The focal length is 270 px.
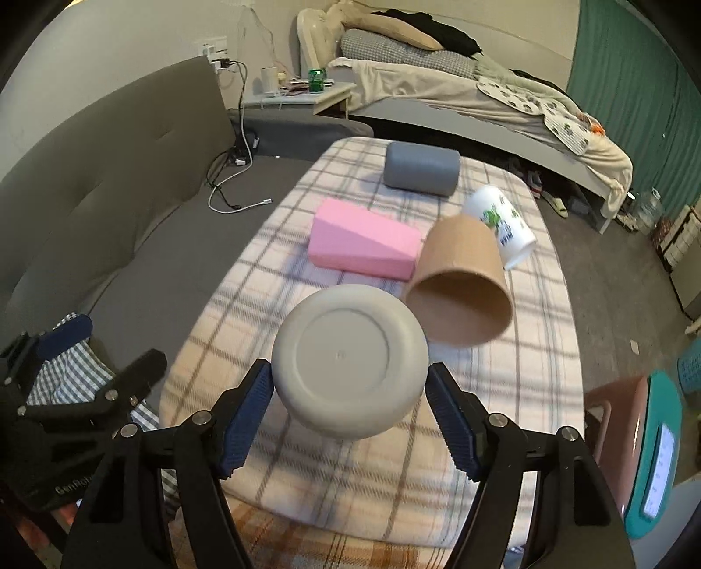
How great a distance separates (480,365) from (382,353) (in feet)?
0.489

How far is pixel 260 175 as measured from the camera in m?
0.758

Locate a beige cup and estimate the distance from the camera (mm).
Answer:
[351, 363], 105 mm

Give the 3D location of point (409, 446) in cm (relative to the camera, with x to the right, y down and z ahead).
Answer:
(4.3, 11.2, 17.2)

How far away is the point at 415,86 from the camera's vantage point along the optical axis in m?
1.099

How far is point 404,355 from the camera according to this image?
104mm

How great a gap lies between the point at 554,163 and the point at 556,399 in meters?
1.532

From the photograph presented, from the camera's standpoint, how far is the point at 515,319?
23.8 cm

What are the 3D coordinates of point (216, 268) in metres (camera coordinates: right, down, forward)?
(-0.291, -0.055, 0.535)

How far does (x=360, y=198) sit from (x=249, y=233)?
0.353 m

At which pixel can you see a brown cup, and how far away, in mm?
(460, 285), 257 mm

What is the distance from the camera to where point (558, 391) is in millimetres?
188

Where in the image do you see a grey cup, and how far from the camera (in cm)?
[421,169], 32.2 cm

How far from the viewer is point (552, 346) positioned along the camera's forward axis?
0.217m

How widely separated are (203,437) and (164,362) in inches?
3.26

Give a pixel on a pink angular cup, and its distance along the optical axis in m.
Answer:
[364, 243], 0.230 m

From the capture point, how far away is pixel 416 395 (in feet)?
0.334

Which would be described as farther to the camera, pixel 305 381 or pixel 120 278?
pixel 120 278

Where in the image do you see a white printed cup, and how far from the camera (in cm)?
[504,223], 24.9 cm

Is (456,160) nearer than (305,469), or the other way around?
(305,469)

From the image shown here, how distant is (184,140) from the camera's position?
61.6cm

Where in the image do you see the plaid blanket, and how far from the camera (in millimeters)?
(504, 385), 197 millimeters
